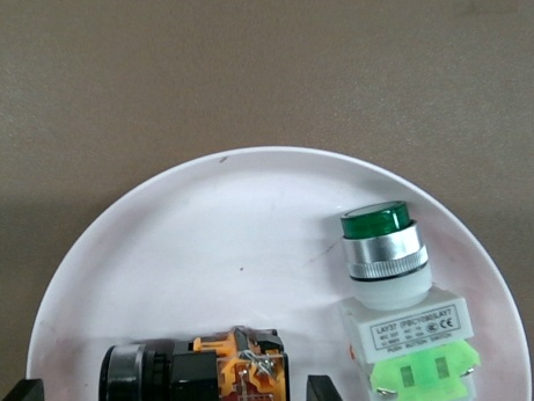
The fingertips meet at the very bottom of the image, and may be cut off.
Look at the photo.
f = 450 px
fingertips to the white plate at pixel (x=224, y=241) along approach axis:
1.8 cm
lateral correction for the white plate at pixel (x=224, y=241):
right
